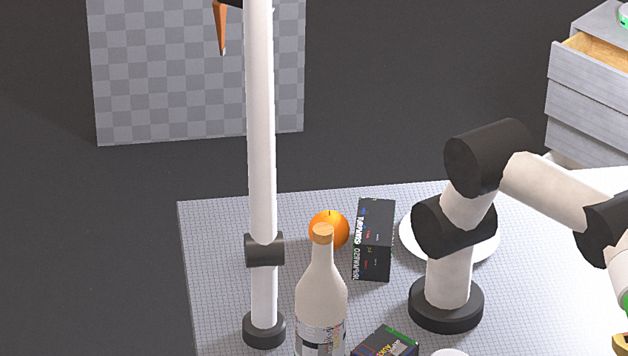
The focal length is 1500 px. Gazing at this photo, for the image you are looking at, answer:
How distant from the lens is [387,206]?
98.54 inches

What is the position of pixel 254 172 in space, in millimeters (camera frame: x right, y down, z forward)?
(-87, -8, 2180)

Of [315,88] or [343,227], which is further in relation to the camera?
[315,88]

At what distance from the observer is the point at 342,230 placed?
8.184 feet

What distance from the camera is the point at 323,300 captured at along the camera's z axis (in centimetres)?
212.9

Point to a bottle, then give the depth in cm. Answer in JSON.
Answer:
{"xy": [321, 301], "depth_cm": 212.9}

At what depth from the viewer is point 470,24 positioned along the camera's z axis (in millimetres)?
4508

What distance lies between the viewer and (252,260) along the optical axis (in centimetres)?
222.5

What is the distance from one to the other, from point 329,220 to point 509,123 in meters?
0.452

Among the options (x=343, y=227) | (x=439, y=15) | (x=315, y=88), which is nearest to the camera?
(x=343, y=227)

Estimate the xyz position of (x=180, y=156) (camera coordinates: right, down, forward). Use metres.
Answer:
(-0.351, -0.057, 3.937)

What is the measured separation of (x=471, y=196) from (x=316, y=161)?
1807 millimetres

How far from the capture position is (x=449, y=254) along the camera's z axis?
2.275 m

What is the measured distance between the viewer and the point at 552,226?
2.594m

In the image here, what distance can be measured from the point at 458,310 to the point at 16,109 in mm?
2060

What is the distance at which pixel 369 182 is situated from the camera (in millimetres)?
3862

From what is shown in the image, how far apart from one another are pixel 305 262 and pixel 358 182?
4.486ft

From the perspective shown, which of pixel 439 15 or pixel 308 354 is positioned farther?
pixel 439 15
